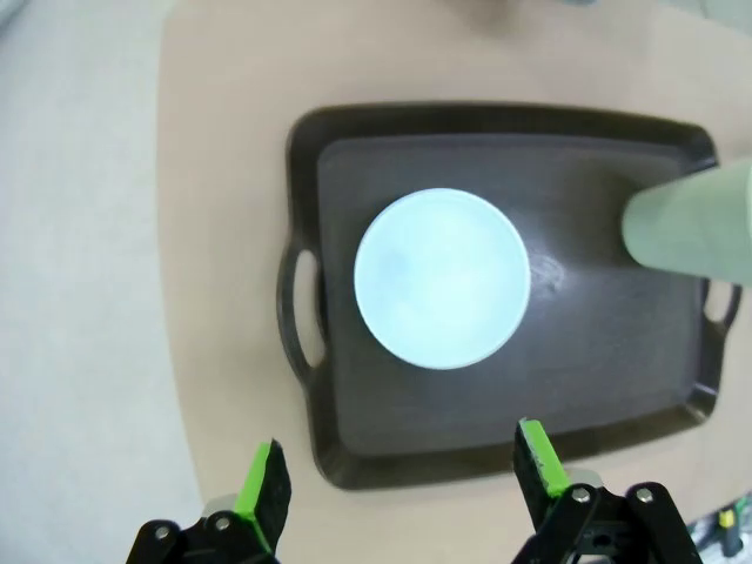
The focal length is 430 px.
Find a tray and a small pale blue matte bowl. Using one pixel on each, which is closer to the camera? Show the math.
Tray: at (612, 358), depth ~ 36.1 cm
Small pale blue matte bowl: at (442, 267), depth ~ 30.9 cm
Compare the depths: 30.9 < 36.1
Closer: small pale blue matte bowl
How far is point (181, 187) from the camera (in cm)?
29.8
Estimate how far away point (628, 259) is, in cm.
35.4
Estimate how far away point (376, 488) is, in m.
0.322
